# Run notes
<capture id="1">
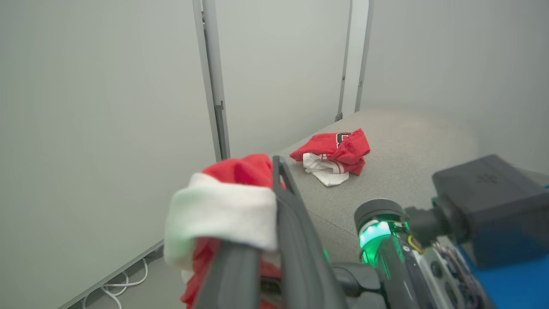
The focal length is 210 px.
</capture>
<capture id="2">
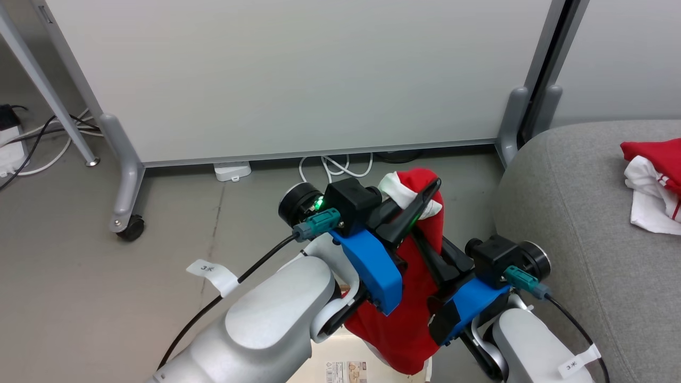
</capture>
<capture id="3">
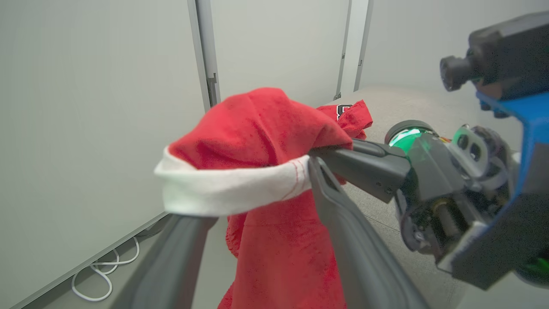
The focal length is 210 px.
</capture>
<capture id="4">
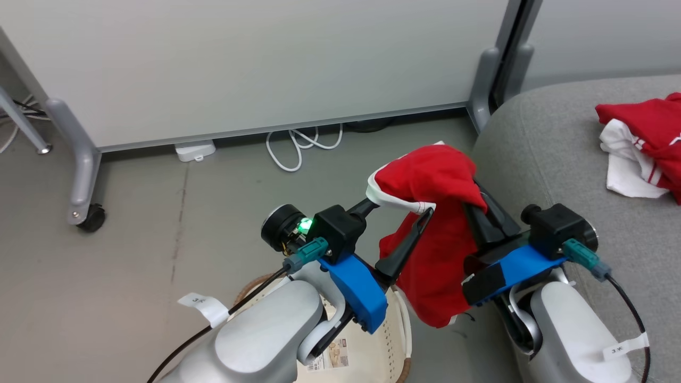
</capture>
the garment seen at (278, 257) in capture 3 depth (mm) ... 134
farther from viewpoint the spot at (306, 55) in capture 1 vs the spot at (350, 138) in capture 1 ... spot at (306, 55) in capture 1
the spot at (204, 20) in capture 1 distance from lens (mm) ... 657
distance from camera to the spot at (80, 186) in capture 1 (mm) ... 512
